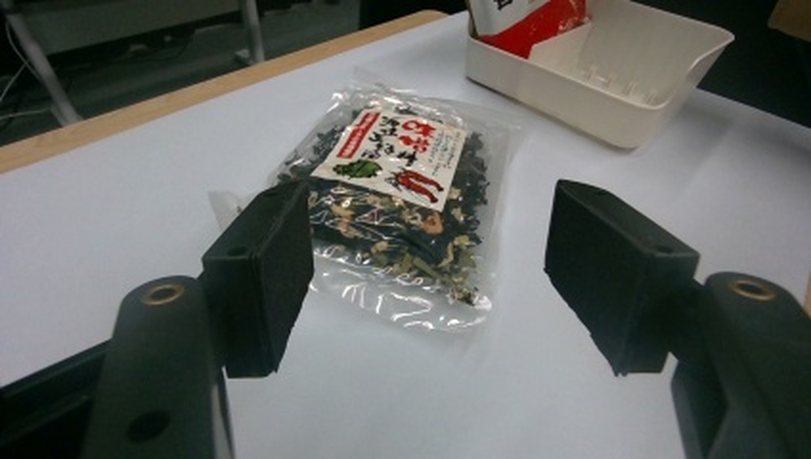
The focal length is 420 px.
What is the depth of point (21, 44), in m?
1.237
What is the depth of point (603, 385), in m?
0.236
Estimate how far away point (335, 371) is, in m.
0.228
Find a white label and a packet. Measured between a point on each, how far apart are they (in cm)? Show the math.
White label: at (394, 153), depth: about 33.5 cm
Packet: at (517, 23), depth: about 43.9 cm
Difference across the image: about 20.3 cm
Depth difference = 43.9 - 33.5 = 10.4 cm
Straight-line distance = sqrt(difference across the image^2 + depth difference^2) = sqrt(20.3^2 + 10.4^2) = 22.8 cm
